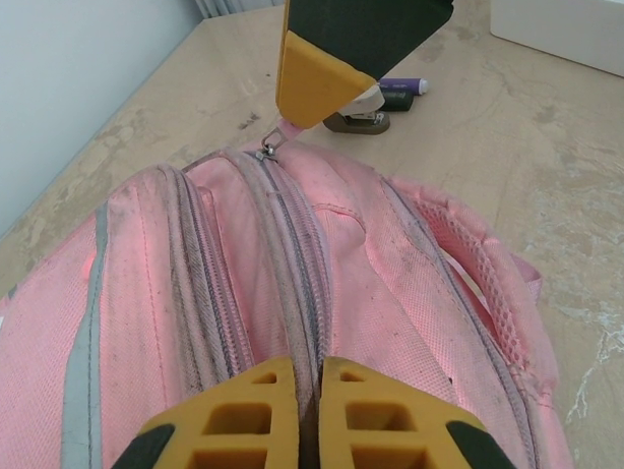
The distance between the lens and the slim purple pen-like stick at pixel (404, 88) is 0.403 m.
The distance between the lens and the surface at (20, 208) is 0.571 m.
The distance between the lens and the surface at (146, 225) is 0.144 m.
